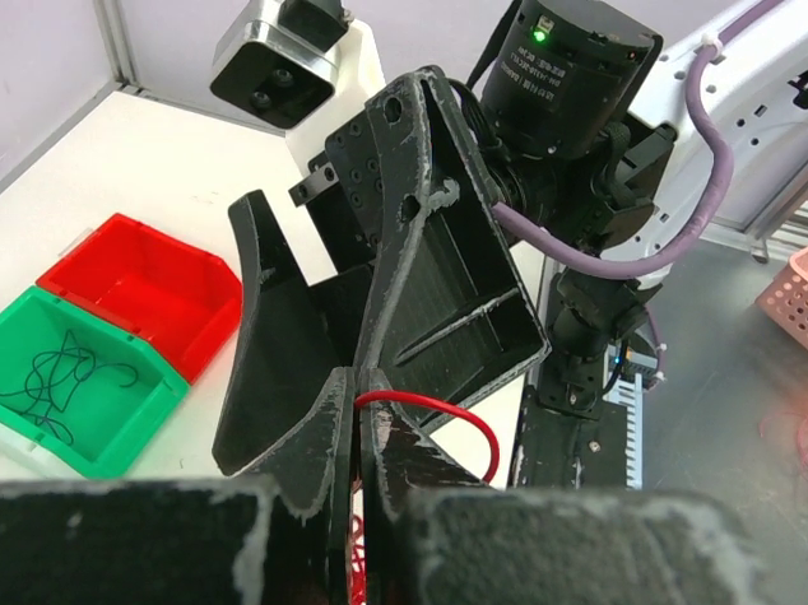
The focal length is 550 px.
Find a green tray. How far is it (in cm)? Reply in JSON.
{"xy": [73, 382], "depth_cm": 56.1}
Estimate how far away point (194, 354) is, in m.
0.55
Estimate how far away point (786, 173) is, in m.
0.73
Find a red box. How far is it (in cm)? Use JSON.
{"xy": [140, 279], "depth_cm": 65.0}
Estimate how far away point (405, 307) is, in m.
0.17
